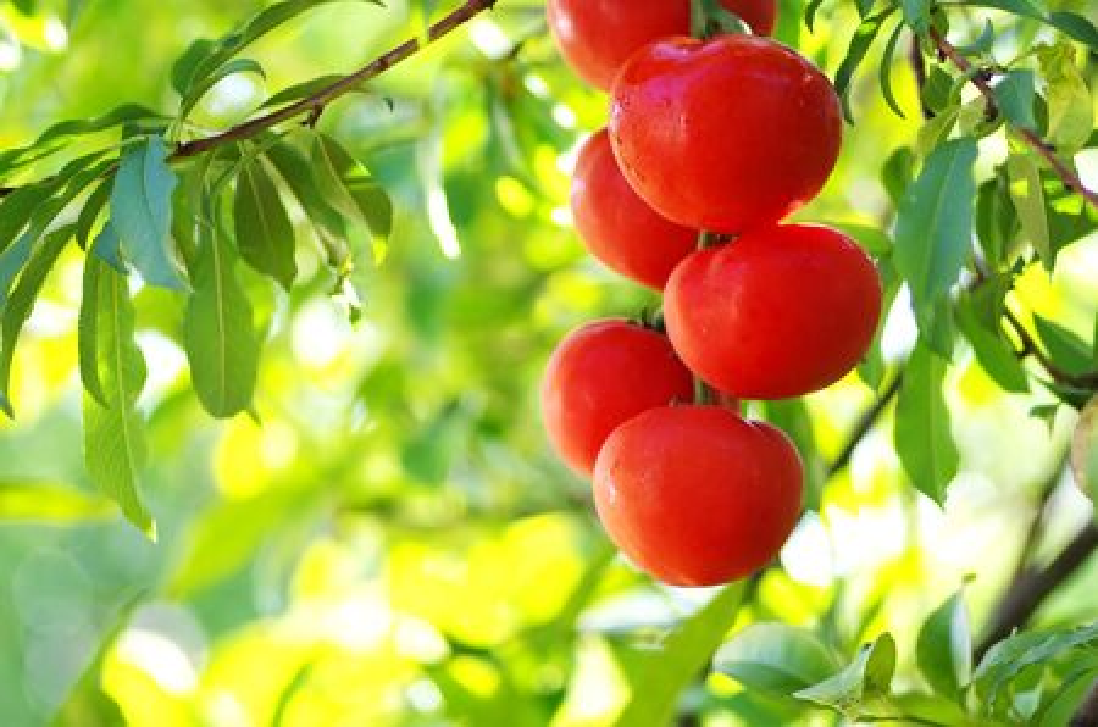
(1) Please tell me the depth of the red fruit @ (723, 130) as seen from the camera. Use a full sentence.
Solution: The red fruit @ (723, 130) is at a depth of 95 centimetres.
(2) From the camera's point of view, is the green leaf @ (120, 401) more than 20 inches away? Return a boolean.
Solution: True
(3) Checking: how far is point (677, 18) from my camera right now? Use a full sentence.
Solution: Relative to the camera, point (677, 18) sits at a depth of 102 centimetres.
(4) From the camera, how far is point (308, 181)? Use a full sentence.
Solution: Looking through the camera, point (308, 181) is about 108 centimetres away.
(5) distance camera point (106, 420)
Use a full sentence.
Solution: The distance from the camera to point (106, 420) is 105 centimetres.
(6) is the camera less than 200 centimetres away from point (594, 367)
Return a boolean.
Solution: True
